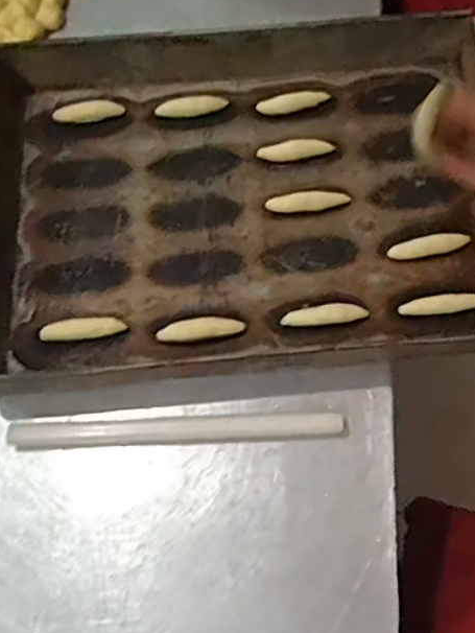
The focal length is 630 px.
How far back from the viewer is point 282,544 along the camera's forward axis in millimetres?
512

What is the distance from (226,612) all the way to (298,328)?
247 mm

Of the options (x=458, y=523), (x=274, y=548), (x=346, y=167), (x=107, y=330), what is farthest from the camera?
(x=458, y=523)

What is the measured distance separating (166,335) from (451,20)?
42.0 centimetres

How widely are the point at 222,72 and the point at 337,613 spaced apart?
1.772 ft

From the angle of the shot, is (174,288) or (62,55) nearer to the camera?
(174,288)

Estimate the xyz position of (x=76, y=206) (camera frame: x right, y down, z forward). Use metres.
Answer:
(-0.157, -0.108, 0.644)

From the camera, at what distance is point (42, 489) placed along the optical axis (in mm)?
541

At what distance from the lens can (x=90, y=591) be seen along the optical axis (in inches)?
19.86

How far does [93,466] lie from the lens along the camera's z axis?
548 mm

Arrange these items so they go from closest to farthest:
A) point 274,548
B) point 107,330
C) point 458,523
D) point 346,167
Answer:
point 274,548 → point 107,330 → point 346,167 → point 458,523

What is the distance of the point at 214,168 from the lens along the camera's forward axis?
0.67 m

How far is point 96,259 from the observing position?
62.0 cm

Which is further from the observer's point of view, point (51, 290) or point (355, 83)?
point (355, 83)

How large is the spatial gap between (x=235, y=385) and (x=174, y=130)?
0.29 meters

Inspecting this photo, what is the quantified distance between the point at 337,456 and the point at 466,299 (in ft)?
0.62

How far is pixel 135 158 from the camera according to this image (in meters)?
0.68

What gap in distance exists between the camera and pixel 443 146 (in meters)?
0.52

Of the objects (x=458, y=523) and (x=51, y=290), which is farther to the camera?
(x=458, y=523)

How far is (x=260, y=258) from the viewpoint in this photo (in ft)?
2.01

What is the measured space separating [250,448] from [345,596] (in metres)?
0.14

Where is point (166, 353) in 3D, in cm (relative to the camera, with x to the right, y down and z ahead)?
(-6.3, 3.4, 57.6)

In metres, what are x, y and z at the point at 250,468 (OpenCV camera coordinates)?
(0.011, 0.132, 0.544)
